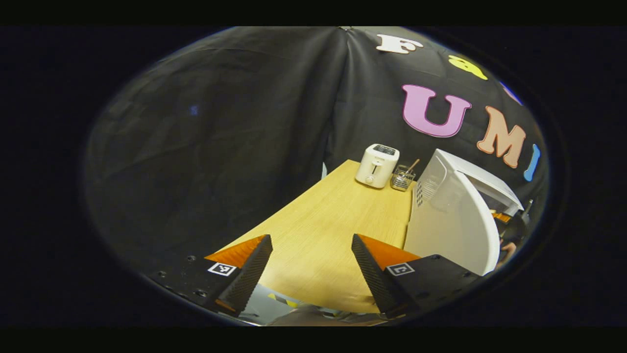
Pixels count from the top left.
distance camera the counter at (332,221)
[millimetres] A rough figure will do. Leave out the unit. 389
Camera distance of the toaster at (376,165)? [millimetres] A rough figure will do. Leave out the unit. 504
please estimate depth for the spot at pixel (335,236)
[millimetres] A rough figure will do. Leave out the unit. 342
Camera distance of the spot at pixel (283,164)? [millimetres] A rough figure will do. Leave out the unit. 613
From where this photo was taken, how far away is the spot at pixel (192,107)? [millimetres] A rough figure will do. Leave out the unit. 253
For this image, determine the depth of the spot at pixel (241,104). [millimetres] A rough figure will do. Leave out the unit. 360
